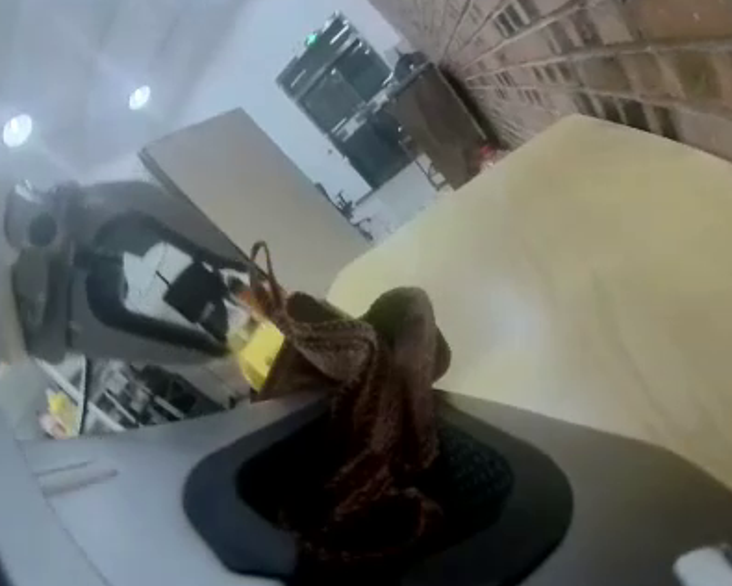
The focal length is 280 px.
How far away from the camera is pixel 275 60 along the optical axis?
13.351ft

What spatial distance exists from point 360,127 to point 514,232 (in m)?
5.503

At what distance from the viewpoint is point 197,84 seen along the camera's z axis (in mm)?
4153

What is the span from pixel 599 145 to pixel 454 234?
0.236 metres

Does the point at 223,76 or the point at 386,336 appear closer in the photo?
the point at 386,336

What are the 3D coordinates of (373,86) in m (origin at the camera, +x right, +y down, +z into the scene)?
(0.093, -3.774, 4.300)

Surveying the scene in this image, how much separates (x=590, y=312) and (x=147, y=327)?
0.946ft

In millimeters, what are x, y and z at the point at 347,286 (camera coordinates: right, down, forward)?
(-39, -13, 587)

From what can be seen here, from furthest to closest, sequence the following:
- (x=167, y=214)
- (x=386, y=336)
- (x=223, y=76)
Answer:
(x=223, y=76)
(x=167, y=214)
(x=386, y=336)

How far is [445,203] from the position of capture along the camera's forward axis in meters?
0.500

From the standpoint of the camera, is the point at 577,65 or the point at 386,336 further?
the point at 577,65

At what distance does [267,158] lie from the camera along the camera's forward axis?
1.885 m

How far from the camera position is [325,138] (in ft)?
16.263

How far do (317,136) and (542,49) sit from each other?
549.3cm

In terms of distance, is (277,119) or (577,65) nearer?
(577,65)

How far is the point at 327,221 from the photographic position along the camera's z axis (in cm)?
213.3

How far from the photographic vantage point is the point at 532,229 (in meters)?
0.273

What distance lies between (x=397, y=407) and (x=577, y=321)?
0.167m

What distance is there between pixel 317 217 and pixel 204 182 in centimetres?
84.5

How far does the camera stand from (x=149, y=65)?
3.578 metres

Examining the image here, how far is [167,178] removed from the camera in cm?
133.9

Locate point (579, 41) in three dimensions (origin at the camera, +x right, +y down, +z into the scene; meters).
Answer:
(0.266, -0.304, 0.206)

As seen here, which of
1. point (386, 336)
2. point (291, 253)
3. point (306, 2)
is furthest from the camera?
point (306, 2)
